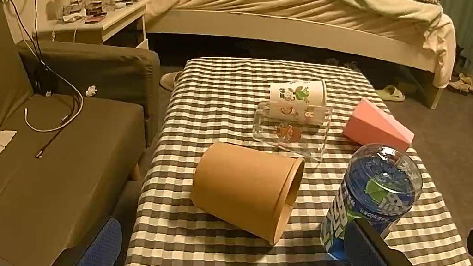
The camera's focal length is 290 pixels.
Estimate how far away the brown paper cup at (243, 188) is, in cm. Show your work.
Real size ≈ 7.3 cm
Edge pixels: (232, 225), (256, 149)
Size in the image = sqrt((256 - 232)^2 + (225 - 149)^2) = 80 px
Distance = focal length * real size / size in the image = 290 * 7.3 / 80 = 26.5 cm
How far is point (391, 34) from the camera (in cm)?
131.5
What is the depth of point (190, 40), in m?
1.65
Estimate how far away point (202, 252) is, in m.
0.26
